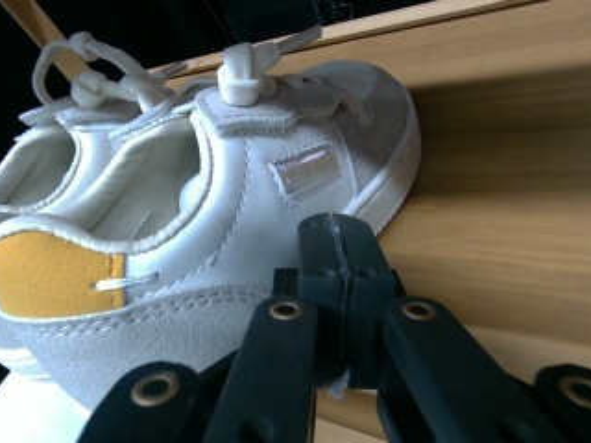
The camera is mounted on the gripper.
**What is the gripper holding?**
Nothing, its jaws are closed

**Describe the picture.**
A closed black gripper is in front of white and grey lace-up sneakers with a yellow-orange heel patch, on a light wooden surface.

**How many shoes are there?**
Two

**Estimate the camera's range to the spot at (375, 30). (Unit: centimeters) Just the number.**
24.9

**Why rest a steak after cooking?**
Resting helps the meat keep its juices when it is cut.

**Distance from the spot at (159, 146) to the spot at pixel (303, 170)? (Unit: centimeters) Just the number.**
4.6

